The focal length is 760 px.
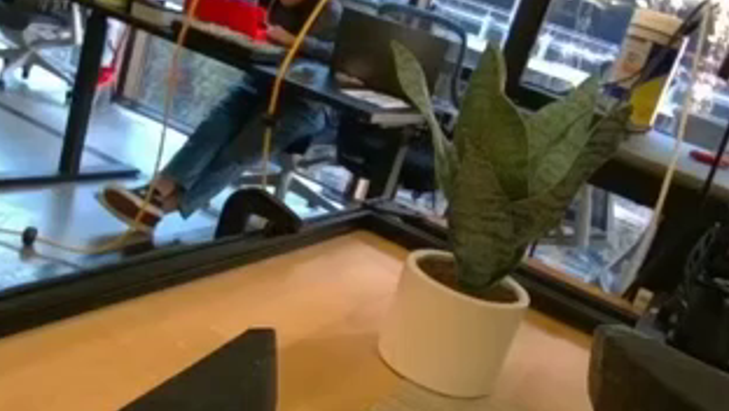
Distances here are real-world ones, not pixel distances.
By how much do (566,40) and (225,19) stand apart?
159.6 centimetres

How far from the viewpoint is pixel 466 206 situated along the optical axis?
528 mm

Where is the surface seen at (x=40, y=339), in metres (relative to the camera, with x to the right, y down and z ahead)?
(-0.196, 0.081, 0.450)

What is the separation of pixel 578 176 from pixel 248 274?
29.0cm

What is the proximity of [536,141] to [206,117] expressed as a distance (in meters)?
2.537

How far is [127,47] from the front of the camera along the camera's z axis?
396.9 cm

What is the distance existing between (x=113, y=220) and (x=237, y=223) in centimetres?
240.5

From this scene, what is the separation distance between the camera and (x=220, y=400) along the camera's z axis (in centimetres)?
8.0

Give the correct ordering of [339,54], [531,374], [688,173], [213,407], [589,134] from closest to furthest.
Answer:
[213,407], [589,134], [531,374], [688,173], [339,54]

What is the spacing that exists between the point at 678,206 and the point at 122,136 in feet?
10.604

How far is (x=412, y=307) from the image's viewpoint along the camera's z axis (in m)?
0.549

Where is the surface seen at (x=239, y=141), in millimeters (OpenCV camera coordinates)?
(-480, -244, 2892)

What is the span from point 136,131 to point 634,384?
4.067 meters

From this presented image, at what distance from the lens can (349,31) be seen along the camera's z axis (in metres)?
2.494

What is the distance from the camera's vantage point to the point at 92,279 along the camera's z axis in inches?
19.92

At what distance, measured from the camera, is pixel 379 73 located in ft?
8.097

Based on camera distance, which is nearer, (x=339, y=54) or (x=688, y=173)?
(x=688, y=173)

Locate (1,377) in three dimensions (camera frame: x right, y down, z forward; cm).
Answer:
(-19.8, 9.4, 40.3)

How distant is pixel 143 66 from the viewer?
12.977 ft

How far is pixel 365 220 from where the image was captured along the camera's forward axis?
86.6 centimetres

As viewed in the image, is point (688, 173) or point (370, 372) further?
point (688, 173)

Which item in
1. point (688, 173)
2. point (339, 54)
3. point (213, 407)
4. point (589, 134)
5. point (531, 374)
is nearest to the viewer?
point (213, 407)
